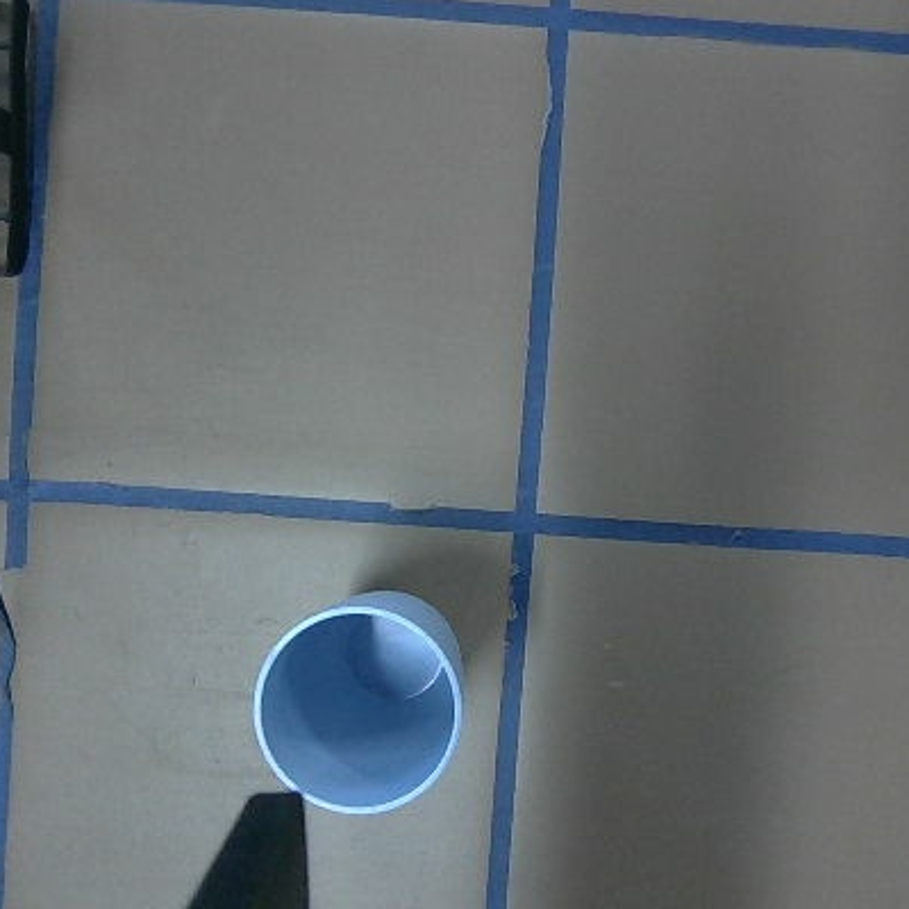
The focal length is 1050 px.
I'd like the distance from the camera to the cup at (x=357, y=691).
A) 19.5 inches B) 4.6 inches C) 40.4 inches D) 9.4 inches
A)
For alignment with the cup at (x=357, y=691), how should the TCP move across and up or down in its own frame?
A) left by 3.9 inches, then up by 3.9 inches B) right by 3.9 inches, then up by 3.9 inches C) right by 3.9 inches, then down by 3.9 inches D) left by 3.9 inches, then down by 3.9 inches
D)
